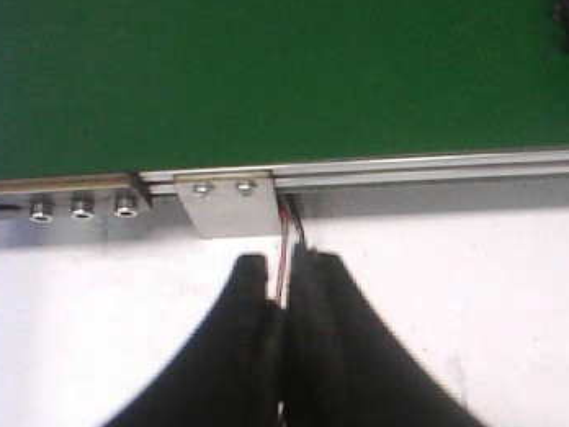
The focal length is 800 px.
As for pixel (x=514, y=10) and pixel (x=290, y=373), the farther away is pixel (x=514, y=10).
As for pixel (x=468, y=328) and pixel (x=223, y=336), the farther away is pixel (x=468, y=328).
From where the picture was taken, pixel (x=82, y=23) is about 287 millimetres away.
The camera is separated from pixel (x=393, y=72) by 274 millimetres.
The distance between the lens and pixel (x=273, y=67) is 277 millimetres.
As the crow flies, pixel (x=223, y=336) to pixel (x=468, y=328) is 243 millimetres.
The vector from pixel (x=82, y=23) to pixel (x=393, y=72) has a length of 114 millimetres.
